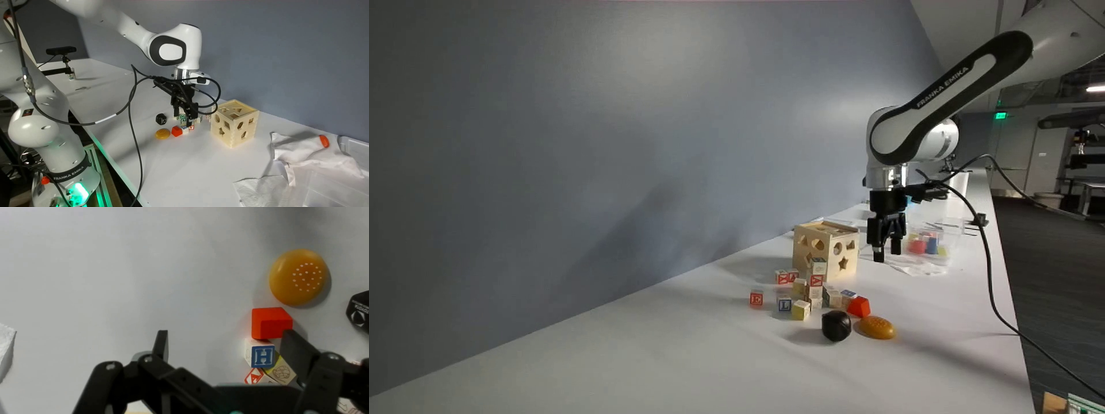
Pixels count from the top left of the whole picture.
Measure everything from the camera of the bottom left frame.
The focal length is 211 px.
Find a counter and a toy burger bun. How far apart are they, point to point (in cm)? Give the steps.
Counter: at (87, 278), depth ≈ 26.6 cm
Toy burger bun: at (299, 277), depth ≈ 24.9 cm
Gap across the image ≈ 25.8 cm
Depth gap = 26.6 - 24.9 = 1.7 cm
Distance = √(gap across the image² + depth gap²) = √(25.8² + 1.7²) = 25.9 cm
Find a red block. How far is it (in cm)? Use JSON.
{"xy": [271, 323], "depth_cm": 24.6}
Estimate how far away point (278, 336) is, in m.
0.251
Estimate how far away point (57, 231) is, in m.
0.253
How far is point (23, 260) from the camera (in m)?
0.261
